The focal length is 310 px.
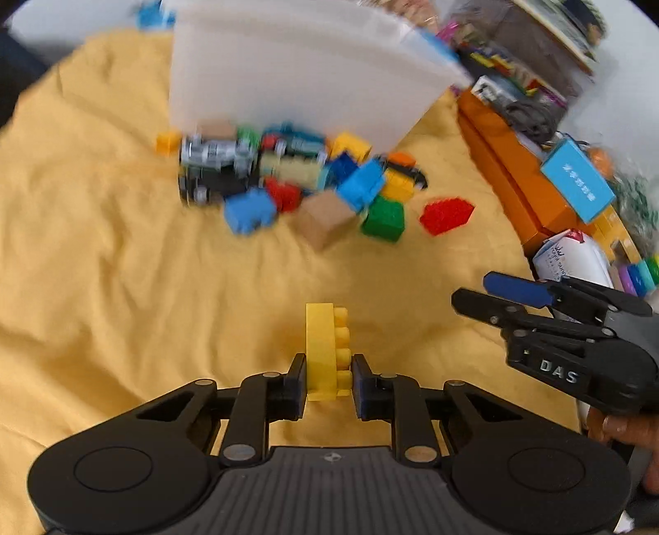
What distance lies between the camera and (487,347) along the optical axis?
0.762 feet

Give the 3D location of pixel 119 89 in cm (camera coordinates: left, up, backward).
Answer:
(22.8, 22.2, -22.0)

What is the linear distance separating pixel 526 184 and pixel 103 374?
48.4 centimetres

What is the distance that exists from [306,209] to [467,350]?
0.534 ft

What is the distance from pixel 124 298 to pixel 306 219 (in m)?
0.130

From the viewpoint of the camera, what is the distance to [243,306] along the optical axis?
0.588ft

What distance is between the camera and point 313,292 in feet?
0.662

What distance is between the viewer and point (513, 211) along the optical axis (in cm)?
36.3

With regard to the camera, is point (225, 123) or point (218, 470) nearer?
point (218, 470)

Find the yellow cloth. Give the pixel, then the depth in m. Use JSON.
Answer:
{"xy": [123, 288], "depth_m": 0.151}

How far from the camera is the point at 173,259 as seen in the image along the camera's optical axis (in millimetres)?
173

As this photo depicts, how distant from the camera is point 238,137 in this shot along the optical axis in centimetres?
22.3

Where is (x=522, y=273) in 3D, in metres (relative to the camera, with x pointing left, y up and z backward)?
(-0.227, 0.024, -0.309)

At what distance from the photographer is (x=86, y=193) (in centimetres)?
16.1

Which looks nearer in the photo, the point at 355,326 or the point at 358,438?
the point at 358,438

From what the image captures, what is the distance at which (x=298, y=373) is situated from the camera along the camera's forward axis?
0.113m

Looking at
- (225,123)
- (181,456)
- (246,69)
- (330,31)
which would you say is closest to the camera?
(181,456)

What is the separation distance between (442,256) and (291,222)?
13.9 cm

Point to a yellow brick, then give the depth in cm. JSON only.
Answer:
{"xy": [321, 341], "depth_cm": 14.4}
